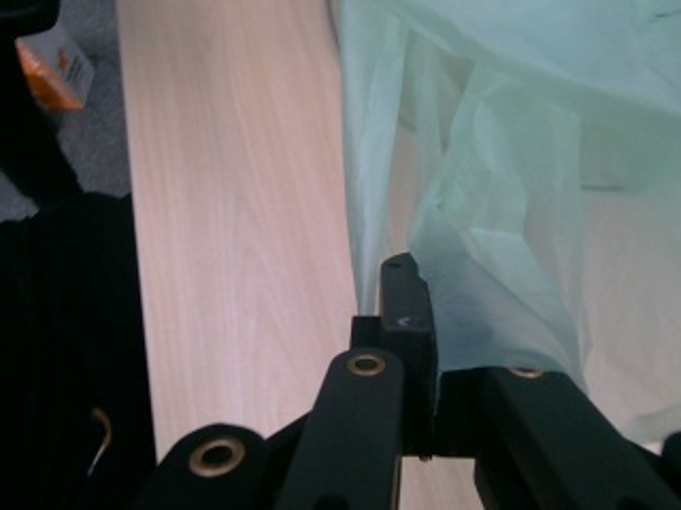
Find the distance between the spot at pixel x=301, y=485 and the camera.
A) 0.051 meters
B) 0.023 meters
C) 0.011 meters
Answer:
A
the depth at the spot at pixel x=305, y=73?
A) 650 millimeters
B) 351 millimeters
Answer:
B
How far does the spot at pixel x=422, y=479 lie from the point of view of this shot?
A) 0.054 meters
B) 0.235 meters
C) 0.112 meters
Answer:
B
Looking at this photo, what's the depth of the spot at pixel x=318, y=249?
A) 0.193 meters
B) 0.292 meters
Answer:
B
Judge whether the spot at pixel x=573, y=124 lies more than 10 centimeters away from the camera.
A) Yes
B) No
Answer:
A
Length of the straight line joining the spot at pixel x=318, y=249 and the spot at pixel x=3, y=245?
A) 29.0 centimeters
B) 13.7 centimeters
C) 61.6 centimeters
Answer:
A
